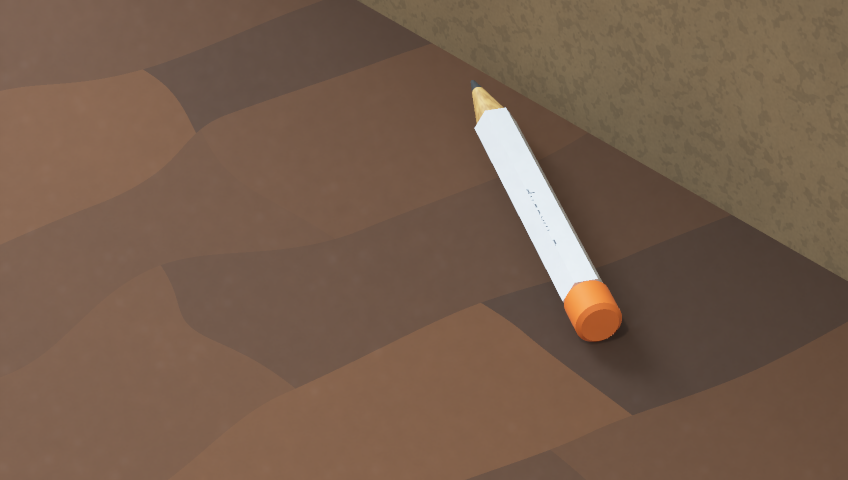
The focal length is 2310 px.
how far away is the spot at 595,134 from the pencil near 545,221 52 millimeters
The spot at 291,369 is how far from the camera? 499 millimeters
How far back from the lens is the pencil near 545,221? 525 millimeters
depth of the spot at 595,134 571 millimeters
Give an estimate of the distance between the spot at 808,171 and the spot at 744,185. 22 millimeters
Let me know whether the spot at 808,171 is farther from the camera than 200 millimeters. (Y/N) Y
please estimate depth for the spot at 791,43 505 millimeters
